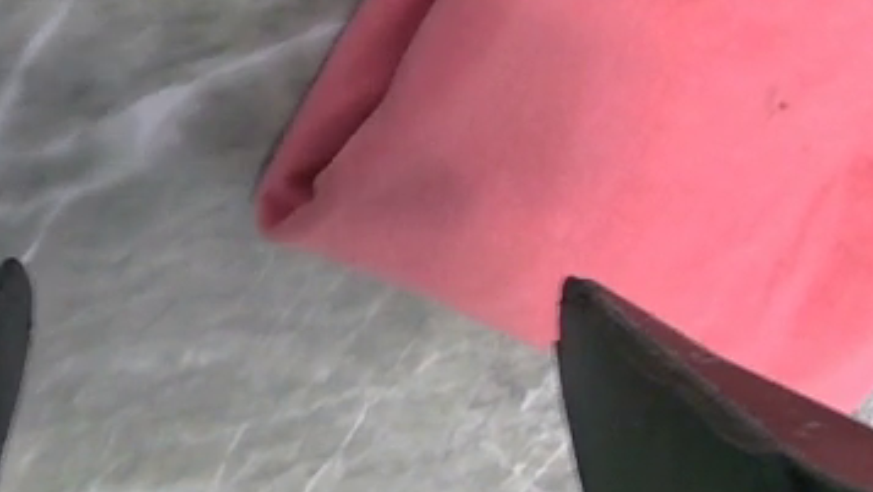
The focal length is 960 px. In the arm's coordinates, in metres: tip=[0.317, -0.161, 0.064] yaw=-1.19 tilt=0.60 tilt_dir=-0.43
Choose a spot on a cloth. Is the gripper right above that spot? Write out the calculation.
Cloth: at (732, 33)
Where the gripper would land: (181, 155)
Error right in the image ≈ 0.136 m
Error up in the image ≈ 0.010 m
Image right, in the arm's axes = (cos(yaw), sin(yaw)) = (cos(-1.19), sin(-1.19)) = (0.372, -0.928)
Image up, in the arm's axes = (-sin(yaw), cos(yaw)) = (0.928, 0.372)
Move = error right × image right + error up × image up = 0.136 × (0.372, -0.928) + 0.010 × (0.928, 0.372) = (0.060, -0.122) m
New position = tip + move = (0.317, -0.161) + (0.060, -0.122) = (0.377, -0.283) m
Length of the move = √(0.060² + (-0.122)²) = 0.136 m
Lined up (within 0.02 m)? 0.136 ≥ 0.02, so no
